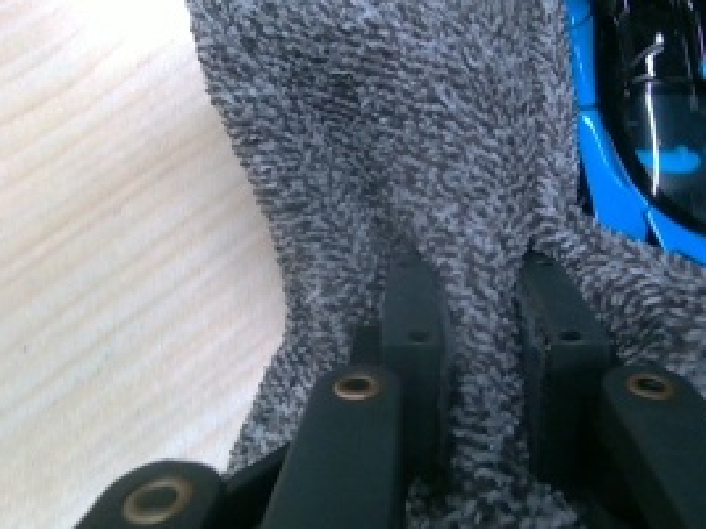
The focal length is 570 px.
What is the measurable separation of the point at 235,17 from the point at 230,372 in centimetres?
7.0

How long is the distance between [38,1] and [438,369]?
16.5 centimetres

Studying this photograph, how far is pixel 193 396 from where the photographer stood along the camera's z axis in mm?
123

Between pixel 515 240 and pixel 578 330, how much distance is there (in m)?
0.018

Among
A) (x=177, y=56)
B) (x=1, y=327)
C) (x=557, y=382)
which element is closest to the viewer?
(x=557, y=382)

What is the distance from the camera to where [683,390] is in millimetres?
61

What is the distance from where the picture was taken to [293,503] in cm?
5.3

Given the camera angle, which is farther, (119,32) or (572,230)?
(119,32)

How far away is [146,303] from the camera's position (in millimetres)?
132

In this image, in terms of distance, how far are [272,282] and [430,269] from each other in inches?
2.26

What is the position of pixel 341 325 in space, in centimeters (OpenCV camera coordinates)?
(-0.2, 1.0, 9.2)

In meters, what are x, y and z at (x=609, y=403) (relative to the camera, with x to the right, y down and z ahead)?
(0.029, 0.016, 0.061)

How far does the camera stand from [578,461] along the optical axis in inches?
2.81

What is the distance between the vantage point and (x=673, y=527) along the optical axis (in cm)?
4.7

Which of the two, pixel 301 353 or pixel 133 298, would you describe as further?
pixel 133 298

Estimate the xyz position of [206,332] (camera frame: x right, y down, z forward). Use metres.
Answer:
(-0.031, 0.015, 0.128)

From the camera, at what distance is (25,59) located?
0.161 m

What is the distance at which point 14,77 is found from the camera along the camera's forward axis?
15.9cm

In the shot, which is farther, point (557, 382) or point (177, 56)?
point (177, 56)

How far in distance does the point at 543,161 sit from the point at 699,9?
6.2 centimetres

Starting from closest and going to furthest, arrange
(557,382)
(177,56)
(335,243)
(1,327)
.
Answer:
(557,382)
(335,243)
(1,327)
(177,56)

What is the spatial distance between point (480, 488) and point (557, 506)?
0.010 m

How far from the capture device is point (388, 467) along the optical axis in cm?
5.6
